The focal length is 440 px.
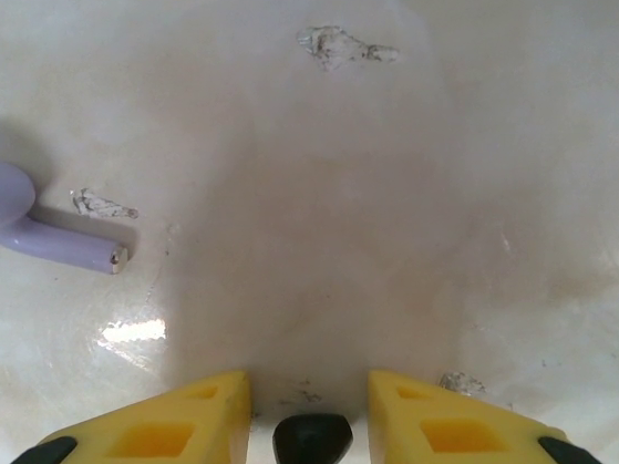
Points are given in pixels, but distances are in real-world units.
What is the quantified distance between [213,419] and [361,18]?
2.76 inches

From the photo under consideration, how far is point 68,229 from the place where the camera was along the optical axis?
0.268 ft

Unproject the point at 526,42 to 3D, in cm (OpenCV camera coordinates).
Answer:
(3.7, -3.2, 7.3)

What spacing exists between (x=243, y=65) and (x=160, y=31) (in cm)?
1.5

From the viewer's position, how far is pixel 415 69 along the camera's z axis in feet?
0.242

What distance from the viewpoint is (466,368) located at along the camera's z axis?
9.1 centimetres

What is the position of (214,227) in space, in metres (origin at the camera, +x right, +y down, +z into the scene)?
(-0.018, -0.001, 0.082)

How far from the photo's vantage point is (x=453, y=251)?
0.084m

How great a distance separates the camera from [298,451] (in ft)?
0.284

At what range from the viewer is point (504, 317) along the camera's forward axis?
0.088 m

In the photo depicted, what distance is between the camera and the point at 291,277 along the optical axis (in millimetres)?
85

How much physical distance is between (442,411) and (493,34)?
64 mm

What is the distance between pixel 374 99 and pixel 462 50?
0.65 inches

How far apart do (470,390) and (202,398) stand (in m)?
0.056

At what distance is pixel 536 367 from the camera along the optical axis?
9.1 centimetres

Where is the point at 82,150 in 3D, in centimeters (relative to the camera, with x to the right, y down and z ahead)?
(-4.1, -1.5, 7.7)

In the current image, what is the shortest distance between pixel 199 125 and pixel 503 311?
6.9cm

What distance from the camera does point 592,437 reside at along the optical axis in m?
0.097
